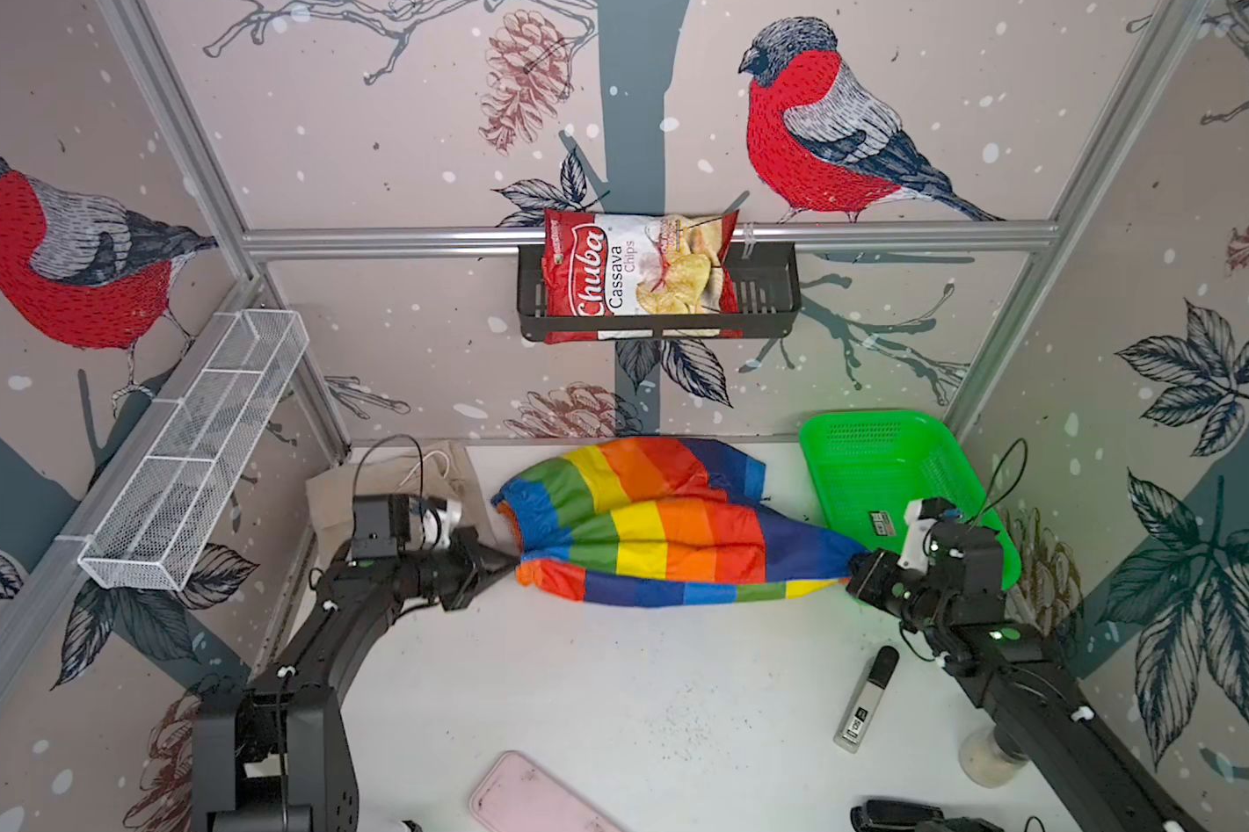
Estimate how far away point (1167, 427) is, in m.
0.778
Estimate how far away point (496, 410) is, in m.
1.252
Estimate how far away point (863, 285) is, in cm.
105.6
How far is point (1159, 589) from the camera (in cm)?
79.6
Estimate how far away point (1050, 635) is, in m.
0.997
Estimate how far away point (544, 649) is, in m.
0.972
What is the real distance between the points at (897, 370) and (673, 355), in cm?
41.7
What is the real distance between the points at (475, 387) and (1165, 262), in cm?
102.6
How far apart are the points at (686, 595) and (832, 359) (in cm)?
58.3
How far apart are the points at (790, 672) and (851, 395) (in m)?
0.580
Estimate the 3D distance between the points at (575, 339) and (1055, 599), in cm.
83.7
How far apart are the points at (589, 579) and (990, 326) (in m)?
0.828
